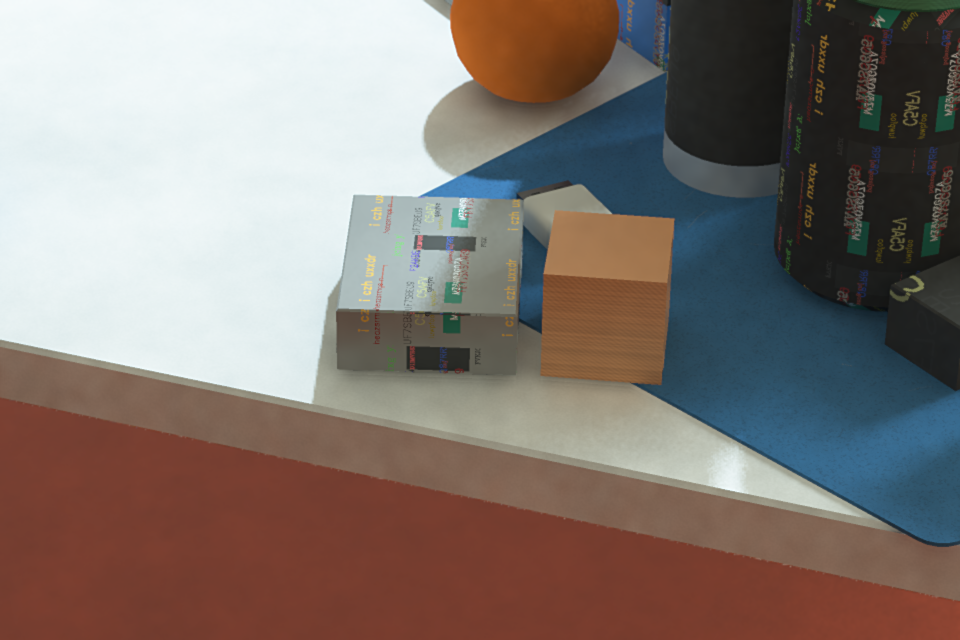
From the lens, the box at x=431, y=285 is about 1123mm away.
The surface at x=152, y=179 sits 1243mm from the camera.
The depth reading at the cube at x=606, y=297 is 1100mm.
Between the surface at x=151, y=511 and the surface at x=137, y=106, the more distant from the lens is the surface at x=151, y=511.
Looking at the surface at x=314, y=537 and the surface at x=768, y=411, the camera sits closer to the surface at x=768, y=411.
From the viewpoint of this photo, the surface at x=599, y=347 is 1112mm away.
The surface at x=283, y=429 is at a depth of 1117mm.
